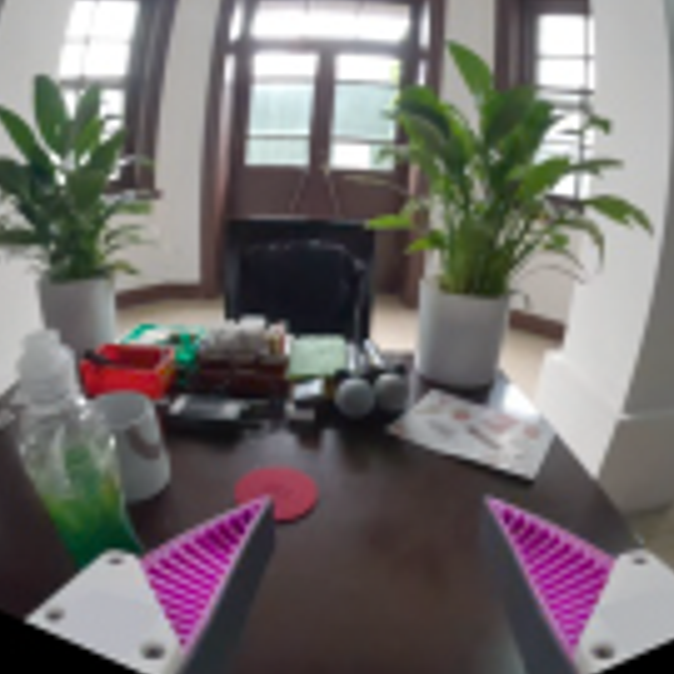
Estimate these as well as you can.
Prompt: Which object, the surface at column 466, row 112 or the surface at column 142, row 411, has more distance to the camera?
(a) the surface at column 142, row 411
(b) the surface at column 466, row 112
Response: b

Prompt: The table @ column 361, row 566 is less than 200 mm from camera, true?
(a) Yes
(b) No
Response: b

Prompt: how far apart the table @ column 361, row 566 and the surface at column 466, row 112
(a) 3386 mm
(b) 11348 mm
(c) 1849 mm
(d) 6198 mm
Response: a

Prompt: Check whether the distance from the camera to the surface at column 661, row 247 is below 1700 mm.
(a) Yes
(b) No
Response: a

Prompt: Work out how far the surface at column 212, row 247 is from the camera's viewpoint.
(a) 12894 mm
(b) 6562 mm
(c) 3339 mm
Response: c

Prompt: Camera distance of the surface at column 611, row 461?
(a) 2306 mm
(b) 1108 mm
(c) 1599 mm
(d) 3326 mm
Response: b

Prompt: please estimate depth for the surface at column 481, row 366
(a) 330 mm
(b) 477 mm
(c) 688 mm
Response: c

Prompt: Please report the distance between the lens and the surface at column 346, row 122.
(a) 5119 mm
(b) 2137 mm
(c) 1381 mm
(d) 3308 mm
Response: d

